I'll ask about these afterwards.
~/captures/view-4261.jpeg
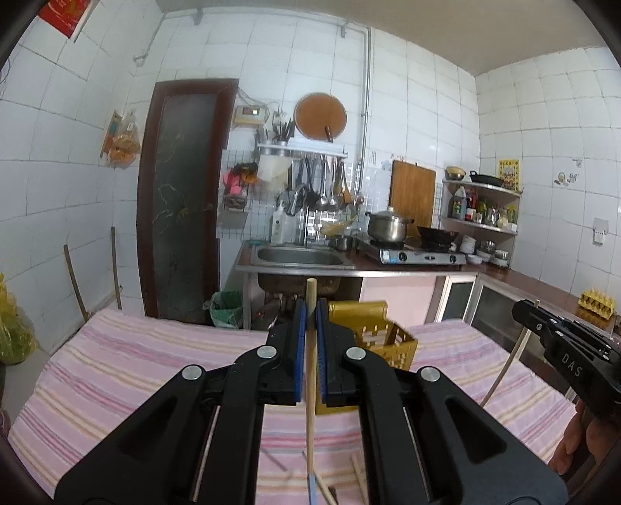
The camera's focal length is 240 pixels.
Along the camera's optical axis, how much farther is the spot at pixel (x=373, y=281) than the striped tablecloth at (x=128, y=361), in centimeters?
89
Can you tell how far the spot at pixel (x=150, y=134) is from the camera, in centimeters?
129
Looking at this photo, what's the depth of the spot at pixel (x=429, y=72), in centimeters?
158
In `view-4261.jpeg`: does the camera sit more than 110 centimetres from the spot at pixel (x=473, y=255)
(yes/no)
yes
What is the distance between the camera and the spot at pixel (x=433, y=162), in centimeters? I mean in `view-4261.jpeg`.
176
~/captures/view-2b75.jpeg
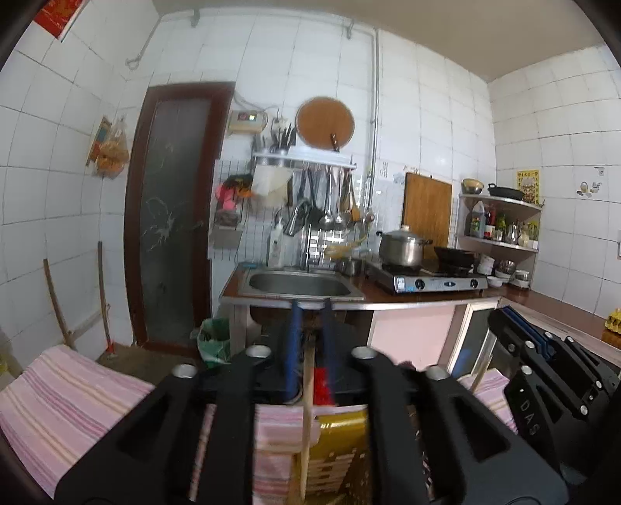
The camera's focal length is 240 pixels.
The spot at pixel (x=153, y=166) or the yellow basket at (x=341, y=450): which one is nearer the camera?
yellow basket at (x=341, y=450)
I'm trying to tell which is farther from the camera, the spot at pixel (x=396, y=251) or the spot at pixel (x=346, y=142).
spot at pixel (x=346, y=142)
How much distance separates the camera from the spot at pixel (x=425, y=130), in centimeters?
149
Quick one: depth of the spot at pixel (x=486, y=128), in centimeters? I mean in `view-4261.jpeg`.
171
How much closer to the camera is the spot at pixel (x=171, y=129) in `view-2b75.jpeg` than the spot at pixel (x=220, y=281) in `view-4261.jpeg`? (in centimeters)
40
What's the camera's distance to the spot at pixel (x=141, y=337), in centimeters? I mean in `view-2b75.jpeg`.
137
